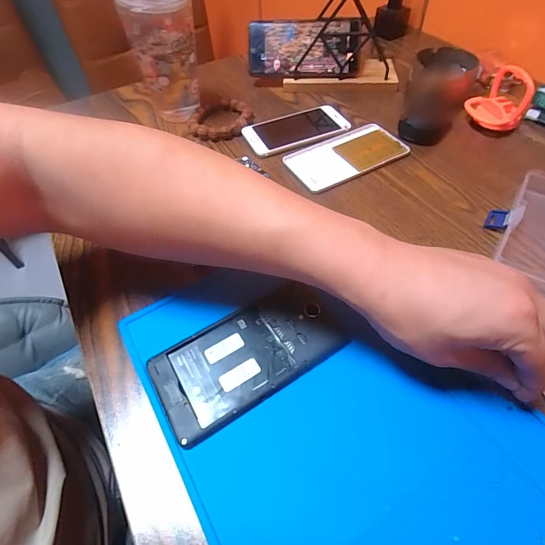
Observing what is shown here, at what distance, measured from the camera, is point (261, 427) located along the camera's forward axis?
26.2cm

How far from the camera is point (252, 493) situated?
9.61 inches

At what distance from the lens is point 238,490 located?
245 mm

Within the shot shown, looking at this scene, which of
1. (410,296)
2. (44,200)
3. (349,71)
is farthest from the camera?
(349,71)

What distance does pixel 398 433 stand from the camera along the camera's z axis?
0.847ft

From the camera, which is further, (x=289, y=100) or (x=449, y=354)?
(x=289, y=100)

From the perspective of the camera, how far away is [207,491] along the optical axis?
9.52 inches

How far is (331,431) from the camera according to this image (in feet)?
0.86

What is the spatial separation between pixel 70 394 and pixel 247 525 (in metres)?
0.35

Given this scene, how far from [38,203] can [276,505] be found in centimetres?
25.1

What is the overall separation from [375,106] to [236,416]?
0.47 m

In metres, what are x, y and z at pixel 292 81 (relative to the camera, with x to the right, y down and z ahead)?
(0.029, -0.290, 0.532)

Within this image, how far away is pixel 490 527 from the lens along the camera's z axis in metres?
0.23

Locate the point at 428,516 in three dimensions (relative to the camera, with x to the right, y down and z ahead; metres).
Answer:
(0.096, 0.150, 0.232)

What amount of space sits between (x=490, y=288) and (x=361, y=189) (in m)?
0.22

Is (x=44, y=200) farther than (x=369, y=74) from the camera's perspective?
No

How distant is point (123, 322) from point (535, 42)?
692mm

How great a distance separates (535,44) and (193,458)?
2.338 ft

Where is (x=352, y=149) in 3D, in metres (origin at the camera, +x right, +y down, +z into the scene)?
(0.098, -0.152, 0.438)

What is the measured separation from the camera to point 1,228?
245mm

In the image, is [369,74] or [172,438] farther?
[369,74]

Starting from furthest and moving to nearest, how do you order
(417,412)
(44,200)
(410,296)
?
1. (417,412)
2. (44,200)
3. (410,296)

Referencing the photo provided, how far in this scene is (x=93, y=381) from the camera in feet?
0.93
